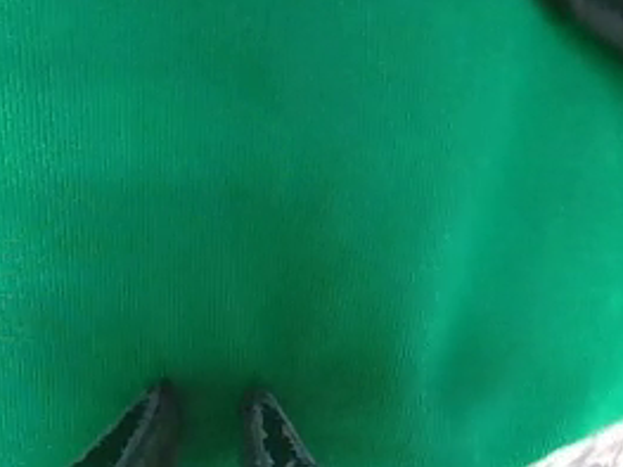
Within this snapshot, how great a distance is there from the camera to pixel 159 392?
0.138 meters

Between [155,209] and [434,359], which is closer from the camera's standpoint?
[155,209]

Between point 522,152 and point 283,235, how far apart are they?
0.134 feet

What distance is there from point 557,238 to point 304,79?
5.4cm

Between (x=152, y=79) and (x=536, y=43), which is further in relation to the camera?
(x=536, y=43)

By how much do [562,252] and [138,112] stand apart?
0.076 metres

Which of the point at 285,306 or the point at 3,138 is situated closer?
the point at 3,138

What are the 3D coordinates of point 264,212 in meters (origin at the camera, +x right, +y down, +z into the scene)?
(-0.007, -0.003, 0.136)

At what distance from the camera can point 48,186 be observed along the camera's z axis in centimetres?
12.2

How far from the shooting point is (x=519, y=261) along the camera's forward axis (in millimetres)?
156

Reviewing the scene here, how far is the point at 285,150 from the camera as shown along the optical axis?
0.133m

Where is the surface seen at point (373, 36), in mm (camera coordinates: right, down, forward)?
(8, -27, 132)

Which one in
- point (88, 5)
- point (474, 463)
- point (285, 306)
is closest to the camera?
point (88, 5)

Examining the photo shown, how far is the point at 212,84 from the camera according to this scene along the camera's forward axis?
126 millimetres

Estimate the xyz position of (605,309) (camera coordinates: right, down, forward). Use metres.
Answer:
(0.051, 0.013, 0.164)

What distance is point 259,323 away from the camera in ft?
0.466

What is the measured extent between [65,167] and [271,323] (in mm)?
41

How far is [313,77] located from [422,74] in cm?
1.7

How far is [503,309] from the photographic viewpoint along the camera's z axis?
0.158 meters

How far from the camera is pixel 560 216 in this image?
0.512 ft

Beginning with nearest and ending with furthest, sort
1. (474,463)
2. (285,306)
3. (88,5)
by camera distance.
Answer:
(88,5) < (285,306) < (474,463)

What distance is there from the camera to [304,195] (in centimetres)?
13.7
